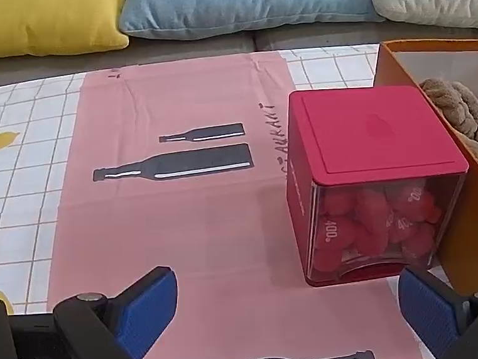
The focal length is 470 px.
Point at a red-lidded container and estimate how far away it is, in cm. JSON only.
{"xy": [372, 184], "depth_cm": 31.5}
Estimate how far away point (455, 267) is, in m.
0.372
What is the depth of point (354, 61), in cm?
66.3
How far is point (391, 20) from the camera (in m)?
0.785
